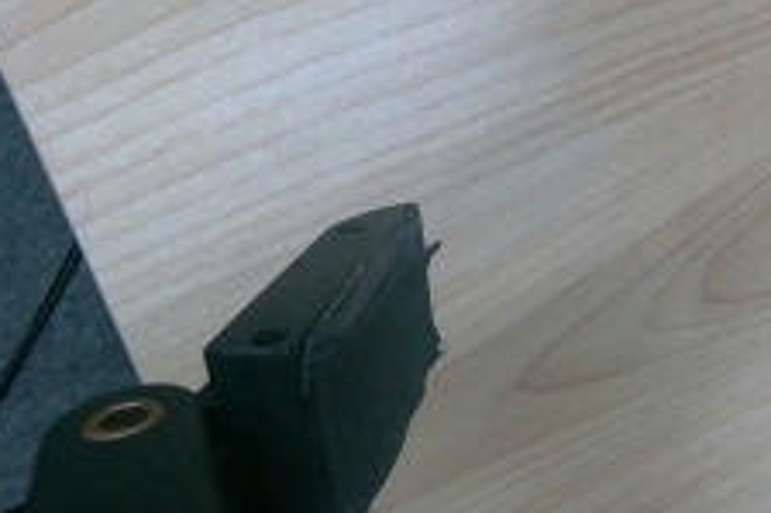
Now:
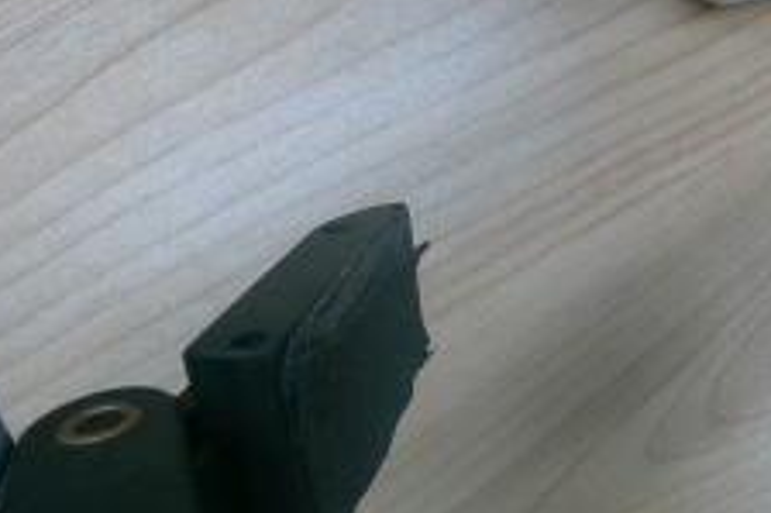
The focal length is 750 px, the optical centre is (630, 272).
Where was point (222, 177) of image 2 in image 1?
[289, 45]
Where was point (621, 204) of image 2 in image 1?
[638, 105]
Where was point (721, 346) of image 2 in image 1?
[716, 235]
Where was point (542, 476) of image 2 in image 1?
[548, 332]
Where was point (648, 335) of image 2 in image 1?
[653, 219]
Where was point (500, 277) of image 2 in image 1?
[527, 156]
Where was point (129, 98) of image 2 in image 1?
out of view
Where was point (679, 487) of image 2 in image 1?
[669, 354]
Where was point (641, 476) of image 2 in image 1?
[636, 341]
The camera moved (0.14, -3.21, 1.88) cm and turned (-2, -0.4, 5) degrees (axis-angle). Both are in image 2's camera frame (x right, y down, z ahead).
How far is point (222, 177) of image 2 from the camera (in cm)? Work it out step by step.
In image 1: (289, 45)
Lens distortion: small
With the camera's turn undone = (289, 45) rotated by (2, 0.4, -5) degrees = (272, 48)
Disparity in y = 48 - 177 = -129 px
Pixels from centre = 48 - 272 = -224 px
Depth = (focal length × move down - pixels from centre × move ahead) / disparity = (750 × (-3.21) - (-224) × 1.88) / (-129) = (-2407.5 - (-421.12)) / (-129) = -1986.38 / (-129) = 15.4 cm
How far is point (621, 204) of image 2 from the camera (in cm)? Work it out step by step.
In image 1: (638, 105)
Lens distortion: small
With the camera's turn undone = (638, 105) rotated by (2, 0.4, -5) degrees = (627, 77)
Disparity in y = 77 - 204 = -127 px
Pixels from centre = 77 - 272 = -195 px
Depth = (focal length × move down - pixels from centre × move ahead) / disparity = (750 × (-3.21) - (-195) × 1.88) / (-127) = (-2407.5 - (-366.6)) / (-127) = -2040.9 / (-127) = 16.1 cm
